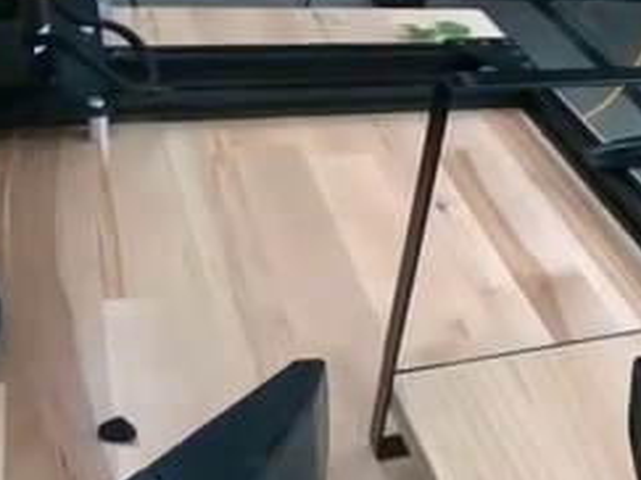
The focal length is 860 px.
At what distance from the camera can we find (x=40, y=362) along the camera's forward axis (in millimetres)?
405

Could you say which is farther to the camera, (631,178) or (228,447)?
(631,178)

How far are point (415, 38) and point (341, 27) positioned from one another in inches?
2.50

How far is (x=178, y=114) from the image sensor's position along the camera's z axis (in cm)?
58.9

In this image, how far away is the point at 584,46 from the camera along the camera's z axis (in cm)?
301.9

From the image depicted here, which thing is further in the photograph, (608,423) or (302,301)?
(302,301)

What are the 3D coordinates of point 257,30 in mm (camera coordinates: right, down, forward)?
(-49, -169, 705)

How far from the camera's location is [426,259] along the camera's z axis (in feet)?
1.614

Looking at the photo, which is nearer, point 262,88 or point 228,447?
point 228,447

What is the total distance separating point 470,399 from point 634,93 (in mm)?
2676

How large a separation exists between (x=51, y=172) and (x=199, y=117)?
110 mm

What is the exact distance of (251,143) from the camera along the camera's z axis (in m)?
0.576

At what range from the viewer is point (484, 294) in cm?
47.2

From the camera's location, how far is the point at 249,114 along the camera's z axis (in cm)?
60.3

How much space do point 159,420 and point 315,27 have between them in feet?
1.412

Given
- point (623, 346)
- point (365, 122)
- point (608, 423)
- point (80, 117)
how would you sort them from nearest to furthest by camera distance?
point (608, 423)
point (623, 346)
point (80, 117)
point (365, 122)

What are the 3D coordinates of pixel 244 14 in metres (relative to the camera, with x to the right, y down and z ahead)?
(-0.061, -0.188, 0.729)

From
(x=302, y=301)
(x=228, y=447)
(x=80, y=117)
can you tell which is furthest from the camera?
(x=80, y=117)

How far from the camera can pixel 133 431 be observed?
37.6cm

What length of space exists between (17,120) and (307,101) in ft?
0.623

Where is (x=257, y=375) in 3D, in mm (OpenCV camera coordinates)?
(-28, 64, 409)

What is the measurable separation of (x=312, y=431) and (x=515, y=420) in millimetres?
264

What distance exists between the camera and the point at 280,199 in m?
0.528
